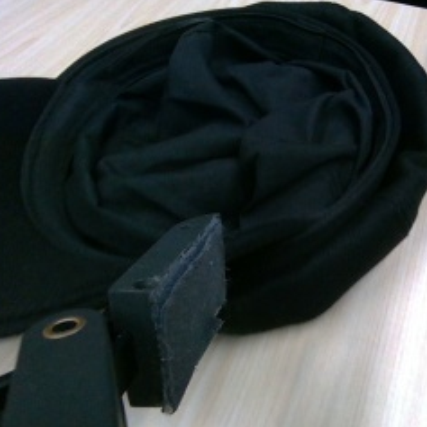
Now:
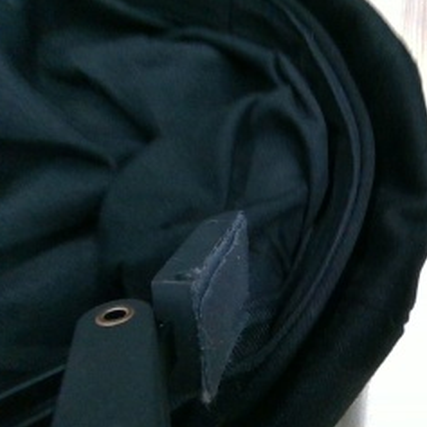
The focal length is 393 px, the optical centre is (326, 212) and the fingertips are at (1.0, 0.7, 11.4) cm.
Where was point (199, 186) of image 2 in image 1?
[294, 136]
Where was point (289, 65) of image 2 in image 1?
[353, 78]
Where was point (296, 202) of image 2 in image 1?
[349, 151]
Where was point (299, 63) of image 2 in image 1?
[360, 78]
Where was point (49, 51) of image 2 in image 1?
[214, 68]
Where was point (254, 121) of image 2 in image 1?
[330, 106]
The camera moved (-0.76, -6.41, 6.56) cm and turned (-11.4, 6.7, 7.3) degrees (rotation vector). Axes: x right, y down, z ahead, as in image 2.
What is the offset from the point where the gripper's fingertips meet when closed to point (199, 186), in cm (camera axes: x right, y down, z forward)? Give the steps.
Match in image 1: (294, 136)
Lens distortion: small
Corrected for the turn = (294, 136) rotated by (11.4, -6.7, -7.3) degrees = (228, 57)
Parallax in y = 57 - 186 = -129 px
Pixels from centre = 57 - 212 = -155 px
Depth = (focal length * move down - pixels from centre * move ahead) / parallax = (393 * (-6.41) - (-155) * 6.56) / (-129) = (-2519.13 - (-1016.8)) / (-129) = -1502.33 / (-129) = 11.6 cm
Right of the camera = (x - centre x) * depth / focal length = (199 - 326) * 11.6 / 393 = -3.7 cm
Down from the camera = (y - centre y) * depth / focal length = (186 - 212) * 11.6 / 393 = -0.8 cm
From the fingertips = (right, down, depth) - fingertips = (-3.7, -0.8, 11.6) - (1.0, 0.7, 11.4) = (-4.7, -1.5, 0.2) cm
Between the fingers? maybe
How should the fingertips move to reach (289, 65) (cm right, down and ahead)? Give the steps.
Match in image 1: (353, 78)
Lens distortion: small
Corrected for the turn = (353, 78) rotated by (11.4, -6.7, -7.3) degrees = (283, -17)
Parallax in y = -17 - 65 = -82 px
Pixels from centre = -17 - 212 = -229 px
Depth = (focal length * move down - pixels from centre * move ahead) / parallax = (393 * (-6.41) - (-229) * 6.56) / (-82) = (-2519.13 - (-1502.24)) / (-82) = -1016.89 / (-82) = 12.4 cm
Right of the camera = (x - centre x) * depth / focal length = (289 - 326) * 12.4 / 393 = -1.2 cm
Down from the camera = (y - centre y) * depth / focal length = (65 - 212) * 12.4 / 393 = -4.6 cm
From the fingertips = (right, down, depth) - fingertips = (-1.2, -4.6, 12.4) - (1.0, 0.7, 11.4) = (-2.2, -5.3, 1.0) cm
Between the fingers? no
